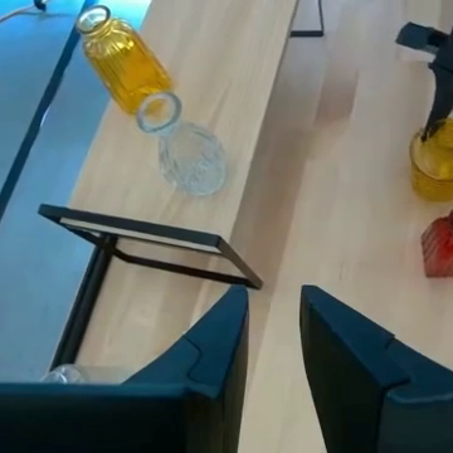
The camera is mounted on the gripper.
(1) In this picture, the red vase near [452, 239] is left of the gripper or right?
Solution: right
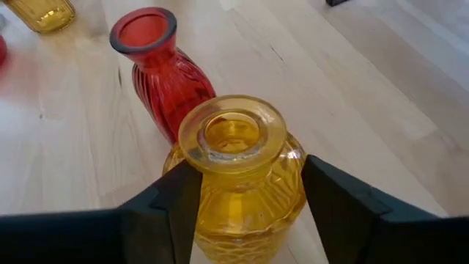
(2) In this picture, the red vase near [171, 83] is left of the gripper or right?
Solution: left
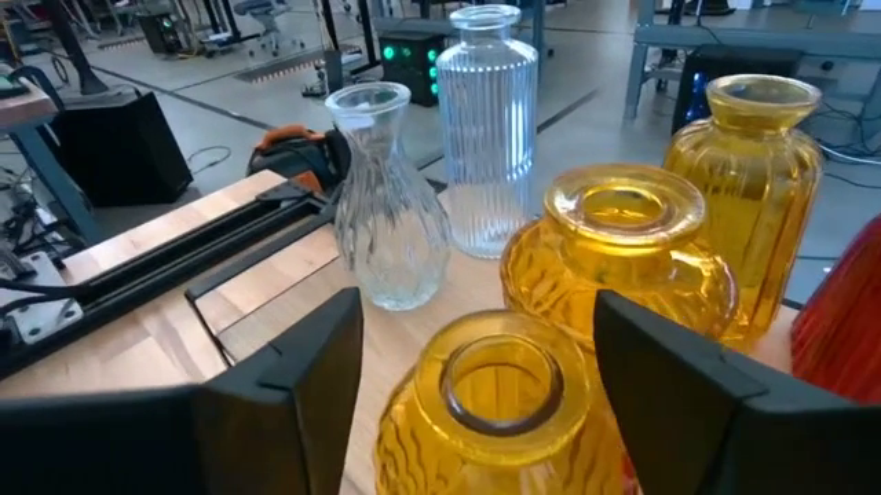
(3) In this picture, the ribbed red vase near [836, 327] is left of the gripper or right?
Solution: right
